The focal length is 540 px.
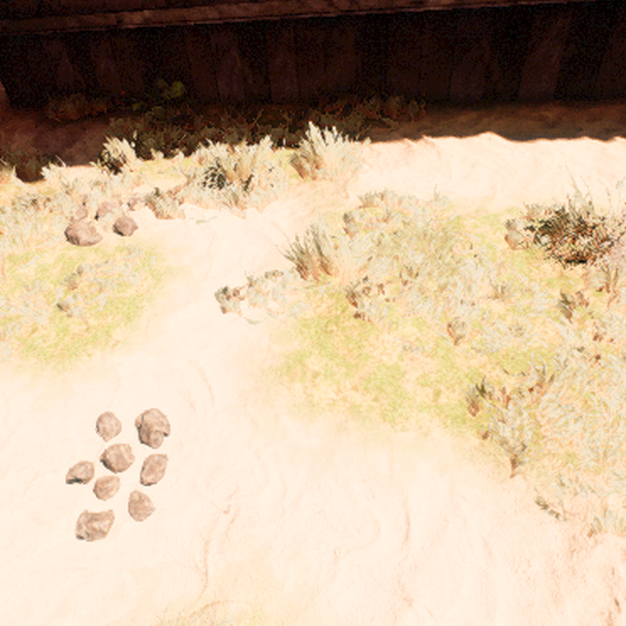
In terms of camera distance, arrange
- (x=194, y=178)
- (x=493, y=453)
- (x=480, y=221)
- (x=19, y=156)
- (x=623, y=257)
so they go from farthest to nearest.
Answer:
(x=19, y=156), (x=194, y=178), (x=480, y=221), (x=623, y=257), (x=493, y=453)

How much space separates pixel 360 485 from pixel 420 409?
477 millimetres

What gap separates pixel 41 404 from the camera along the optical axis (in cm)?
268

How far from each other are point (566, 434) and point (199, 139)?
12.6 ft

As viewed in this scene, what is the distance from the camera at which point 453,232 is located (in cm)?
359

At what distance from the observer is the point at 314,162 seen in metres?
4.21

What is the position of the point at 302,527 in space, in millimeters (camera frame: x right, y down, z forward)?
(-51, 848, 2152)

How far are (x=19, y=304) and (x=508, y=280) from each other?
298cm

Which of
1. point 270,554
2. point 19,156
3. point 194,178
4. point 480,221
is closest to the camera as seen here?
point 270,554

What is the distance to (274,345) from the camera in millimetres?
2915

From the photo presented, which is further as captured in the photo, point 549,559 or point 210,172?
point 210,172

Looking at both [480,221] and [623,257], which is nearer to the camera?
[623,257]

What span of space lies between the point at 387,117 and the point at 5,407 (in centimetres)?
396

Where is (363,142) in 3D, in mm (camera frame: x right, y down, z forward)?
(400, -1436, 4620)

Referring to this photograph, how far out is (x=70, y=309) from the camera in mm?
3146

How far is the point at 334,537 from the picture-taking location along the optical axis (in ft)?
6.98

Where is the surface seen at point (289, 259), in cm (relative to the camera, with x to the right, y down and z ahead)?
(-16, -33, 328)

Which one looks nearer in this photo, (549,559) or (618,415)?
(549,559)

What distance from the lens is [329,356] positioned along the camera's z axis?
2.81 metres

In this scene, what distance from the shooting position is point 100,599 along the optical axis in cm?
196

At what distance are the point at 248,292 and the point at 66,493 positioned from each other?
145cm

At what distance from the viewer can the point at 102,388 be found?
276cm

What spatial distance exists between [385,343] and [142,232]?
2012mm
